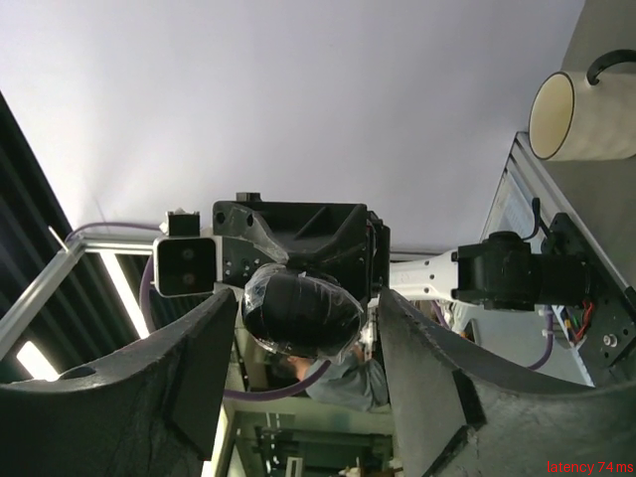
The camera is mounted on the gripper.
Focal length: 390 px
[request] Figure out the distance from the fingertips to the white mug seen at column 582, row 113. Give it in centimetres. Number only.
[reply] 35.8
